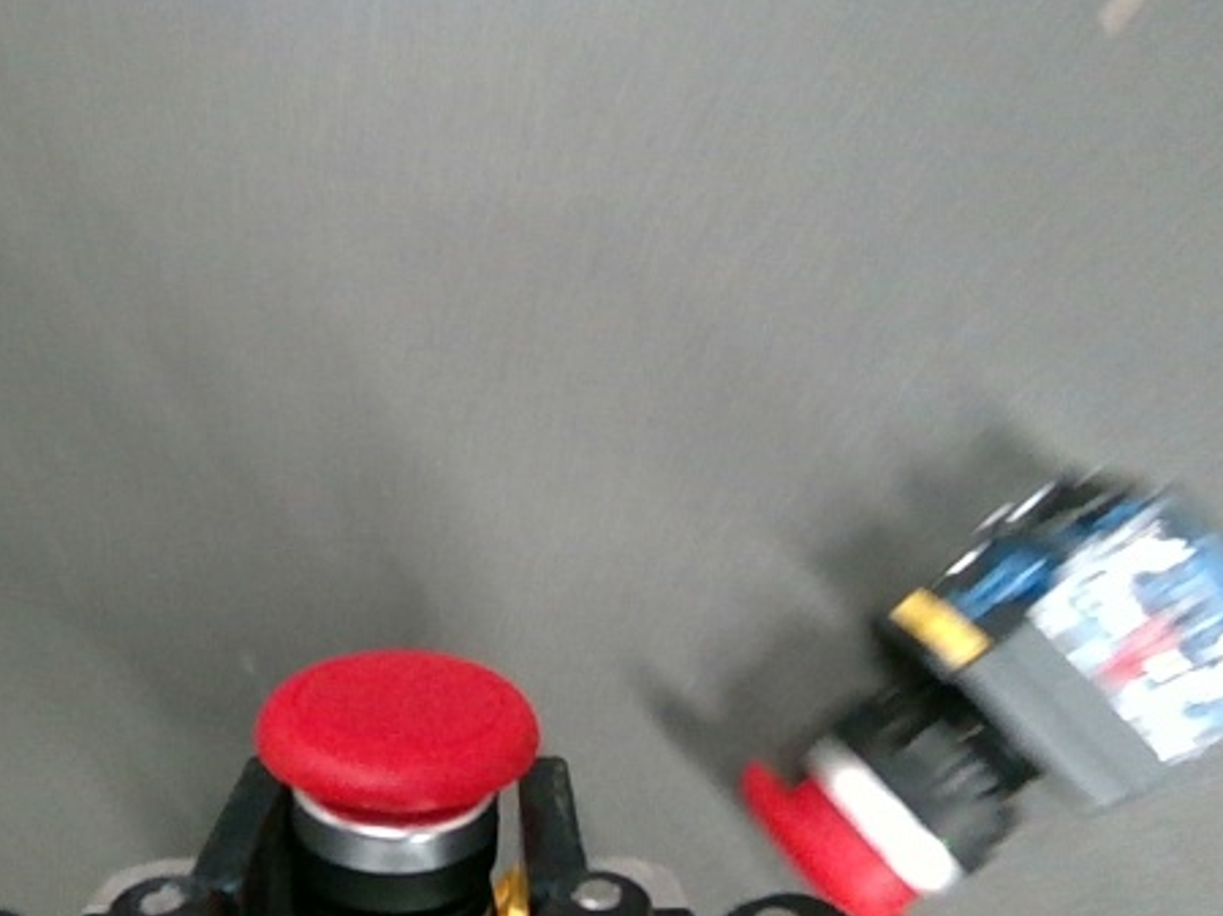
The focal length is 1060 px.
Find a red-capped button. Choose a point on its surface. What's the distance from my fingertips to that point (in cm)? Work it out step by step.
Where the fingertips would meet: at (409, 864), depth ~ 16.4 cm
Red-capped button: at (398, 737), depth ~ 13.7 cm
Forward = object depth - fingertip depth = 13.7 - 16.4 = -2.7 cm
Right of the fingertips ~ 0.0 cm
Down from the fingertips ~ -2.7 cm
Distance = sqrt(forward**2 + right**2 + down**2) = sqrt((-2.7)**2 + 0.0**2 + (-2.7)**2) = 3.8 cm
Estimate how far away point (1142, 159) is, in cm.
16.5
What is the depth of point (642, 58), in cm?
16.7
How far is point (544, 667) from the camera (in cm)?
18.5
